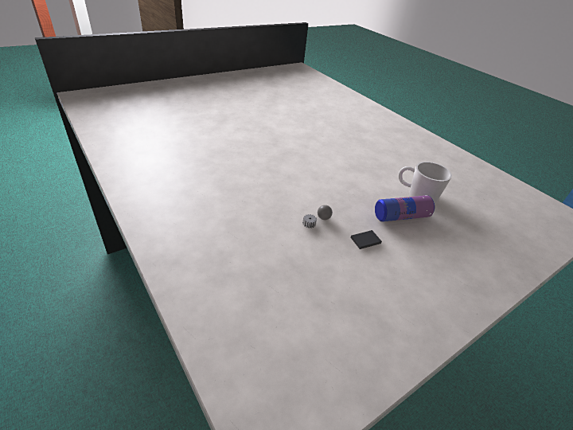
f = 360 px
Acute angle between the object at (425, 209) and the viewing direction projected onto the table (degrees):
72
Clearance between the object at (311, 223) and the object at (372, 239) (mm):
83
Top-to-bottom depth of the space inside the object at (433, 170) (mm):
78
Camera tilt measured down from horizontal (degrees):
40
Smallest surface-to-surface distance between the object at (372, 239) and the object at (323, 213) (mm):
66
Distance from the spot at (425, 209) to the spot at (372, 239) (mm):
162
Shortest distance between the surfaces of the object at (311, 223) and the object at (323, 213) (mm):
10
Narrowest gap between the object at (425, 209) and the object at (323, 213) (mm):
110
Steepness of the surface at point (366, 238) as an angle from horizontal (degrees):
0
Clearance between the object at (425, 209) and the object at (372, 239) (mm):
40
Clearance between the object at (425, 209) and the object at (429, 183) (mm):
18
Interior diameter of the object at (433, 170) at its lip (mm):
80
